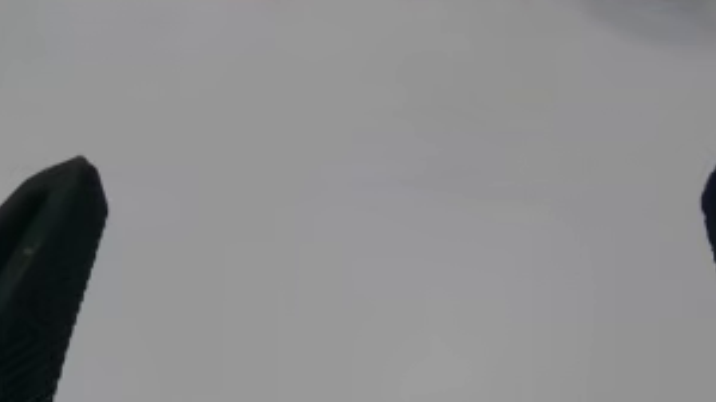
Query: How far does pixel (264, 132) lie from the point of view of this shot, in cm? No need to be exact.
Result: 35 cm.
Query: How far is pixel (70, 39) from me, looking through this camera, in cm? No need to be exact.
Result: 39 cm.
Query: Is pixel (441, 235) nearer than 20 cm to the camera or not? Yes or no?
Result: No.
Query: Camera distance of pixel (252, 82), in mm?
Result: 380 mm.
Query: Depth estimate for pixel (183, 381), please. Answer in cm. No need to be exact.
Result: 25 cm.
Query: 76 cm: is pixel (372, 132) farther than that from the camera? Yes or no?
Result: No.
